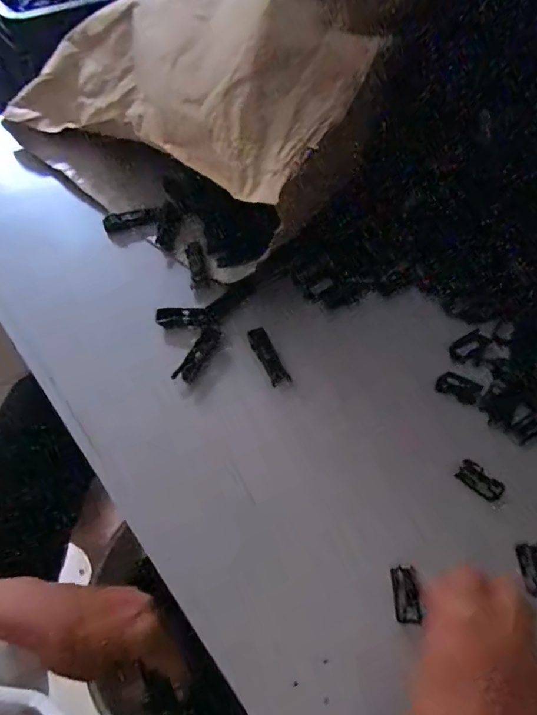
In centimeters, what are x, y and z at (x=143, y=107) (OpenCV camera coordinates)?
(-13.9, -27.8, 51.9)

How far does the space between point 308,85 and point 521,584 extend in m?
0.456

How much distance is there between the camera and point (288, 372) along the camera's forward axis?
0.477 metres

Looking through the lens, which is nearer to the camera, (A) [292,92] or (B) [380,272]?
(A) [292,92]

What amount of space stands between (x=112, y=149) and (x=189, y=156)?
149 mm

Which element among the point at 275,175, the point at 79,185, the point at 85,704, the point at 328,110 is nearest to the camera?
the point at 275,175

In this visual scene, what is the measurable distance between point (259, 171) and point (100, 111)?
0.324 m

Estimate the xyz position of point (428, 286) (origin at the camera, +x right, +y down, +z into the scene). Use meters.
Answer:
(0.165, -0.074, 0.484)

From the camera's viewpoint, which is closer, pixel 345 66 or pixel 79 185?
pixel 345 66

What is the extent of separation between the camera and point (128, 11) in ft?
1.815

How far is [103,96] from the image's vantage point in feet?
1.899

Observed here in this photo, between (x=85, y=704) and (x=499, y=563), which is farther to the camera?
(x=85, y=704)

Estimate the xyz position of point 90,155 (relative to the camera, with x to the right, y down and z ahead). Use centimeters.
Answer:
(-21.7, -24.7, 57.1)

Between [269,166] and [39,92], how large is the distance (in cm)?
42.3

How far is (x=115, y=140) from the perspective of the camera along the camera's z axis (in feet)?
1.832

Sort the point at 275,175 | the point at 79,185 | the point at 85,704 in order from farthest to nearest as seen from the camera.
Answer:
the point at 79,185, the point at 85,704, the point at 275,175

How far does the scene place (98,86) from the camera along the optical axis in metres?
0.575

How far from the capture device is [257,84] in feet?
1.298

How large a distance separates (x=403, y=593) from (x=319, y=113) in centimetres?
40.5

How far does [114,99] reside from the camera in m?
0.573

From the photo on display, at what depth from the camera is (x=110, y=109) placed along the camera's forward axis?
0.565m

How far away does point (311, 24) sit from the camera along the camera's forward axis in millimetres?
398

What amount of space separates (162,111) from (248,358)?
0.955 feet
